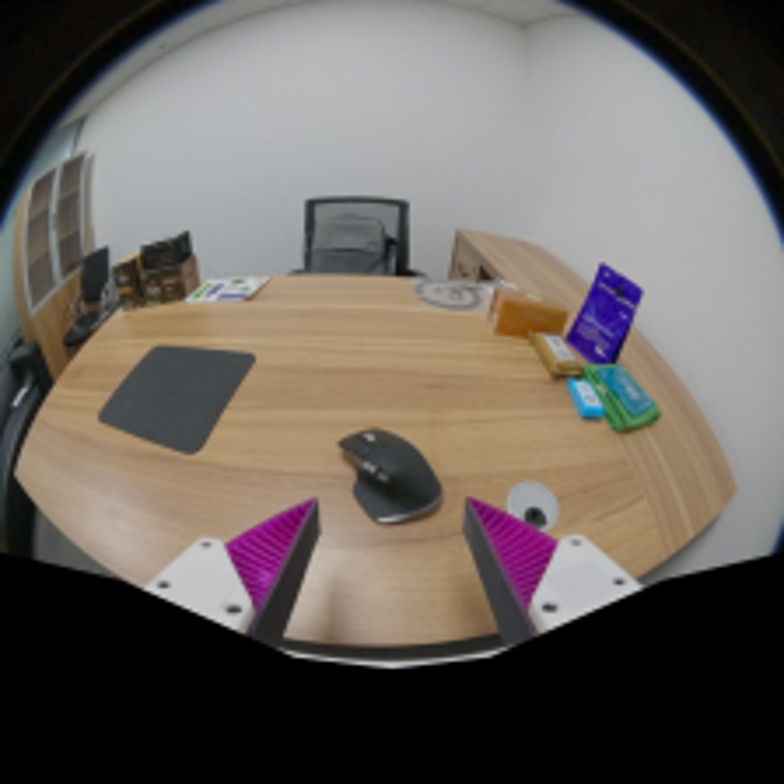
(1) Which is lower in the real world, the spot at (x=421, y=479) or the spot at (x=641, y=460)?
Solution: the spot at (x=641, y=460)
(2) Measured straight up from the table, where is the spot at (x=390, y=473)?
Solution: 4.4 cm
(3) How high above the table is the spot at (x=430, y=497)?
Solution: 1.9 cm
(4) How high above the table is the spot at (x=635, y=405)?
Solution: 3.2 cm
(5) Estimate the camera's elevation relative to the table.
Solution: 28.7 cm
